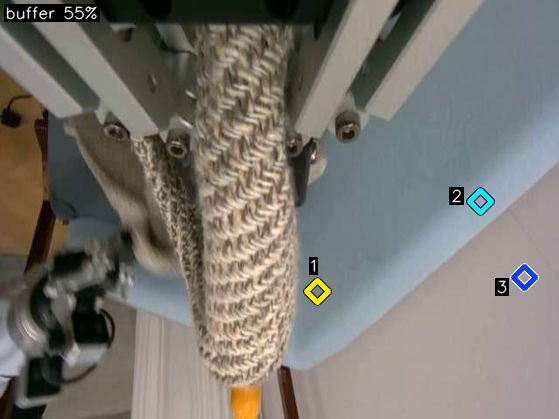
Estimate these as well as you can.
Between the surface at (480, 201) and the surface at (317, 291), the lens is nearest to the surface at (480, 201).
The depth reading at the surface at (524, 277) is 21.1 inches.
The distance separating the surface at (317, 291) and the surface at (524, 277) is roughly 17.8 inches.
